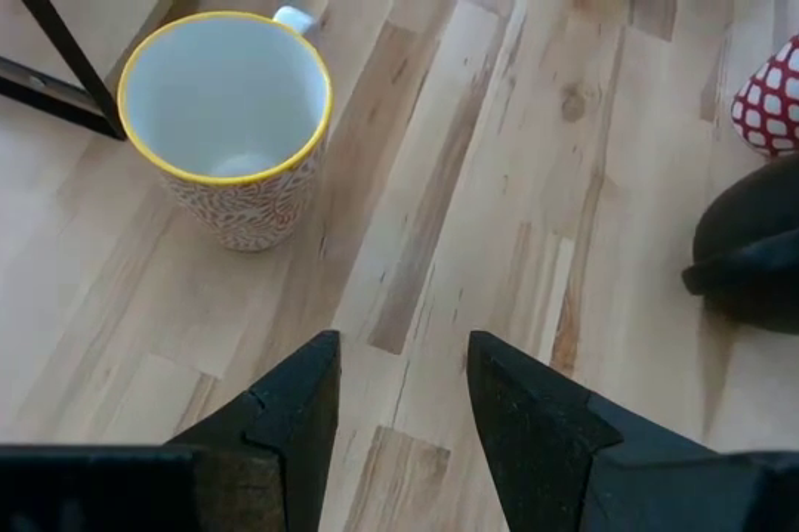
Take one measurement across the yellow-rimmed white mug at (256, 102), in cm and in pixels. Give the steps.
Real span ≈ 8.4 cm
Edge pixels: (167, 180), (317, 51)
Span in the image = sqrt((317 - 167)^2 + (180 - 51)^2) = 198 px
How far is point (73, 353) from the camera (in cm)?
25.4
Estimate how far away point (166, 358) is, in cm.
26.1
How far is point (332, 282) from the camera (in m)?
0.287
